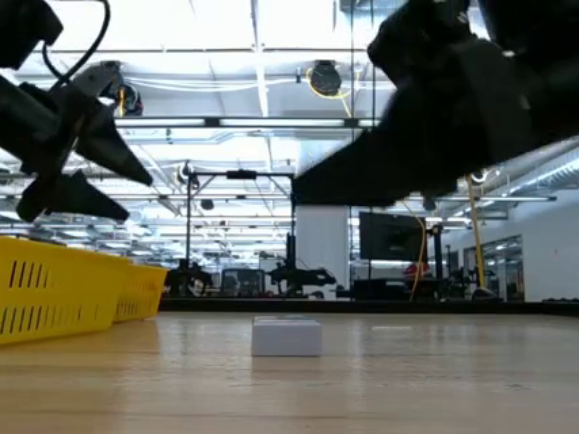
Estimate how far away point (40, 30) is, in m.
0.408
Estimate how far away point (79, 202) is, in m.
0.444
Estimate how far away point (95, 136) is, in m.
0.403
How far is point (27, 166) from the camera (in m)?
0.408
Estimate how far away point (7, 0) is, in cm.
38.1
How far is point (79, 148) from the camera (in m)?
0.383
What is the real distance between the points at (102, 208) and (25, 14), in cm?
18.3
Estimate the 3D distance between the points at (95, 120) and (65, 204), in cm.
10.0
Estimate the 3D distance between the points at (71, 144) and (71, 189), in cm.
5.5
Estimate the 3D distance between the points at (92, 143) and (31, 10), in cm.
13.2
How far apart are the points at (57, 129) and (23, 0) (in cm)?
11.2
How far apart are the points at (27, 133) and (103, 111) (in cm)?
6.9
